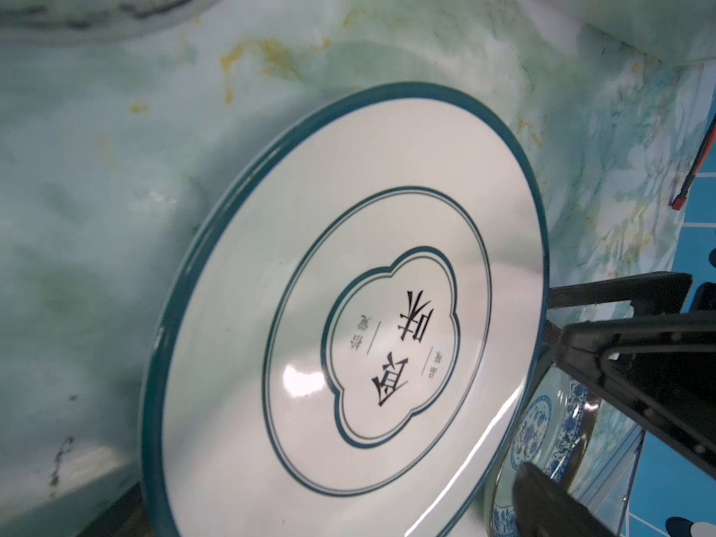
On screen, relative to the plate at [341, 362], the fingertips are lower.
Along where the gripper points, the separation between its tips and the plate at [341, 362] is 3.6 cm.
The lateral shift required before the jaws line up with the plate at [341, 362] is 0.1 cm to the right.
